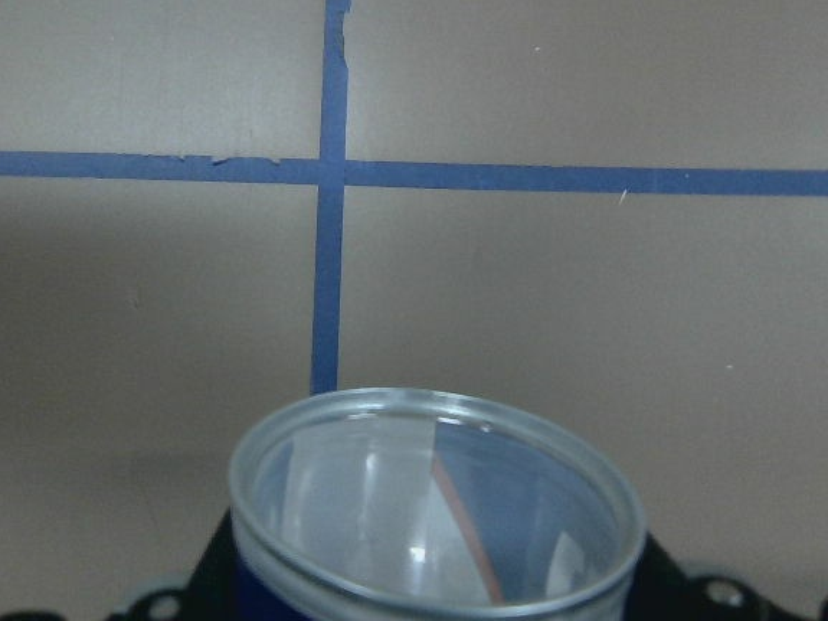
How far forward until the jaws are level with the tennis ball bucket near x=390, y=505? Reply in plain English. 31 mm along the approach axis.
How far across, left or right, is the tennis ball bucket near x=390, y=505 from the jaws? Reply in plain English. 6 mm to the left.
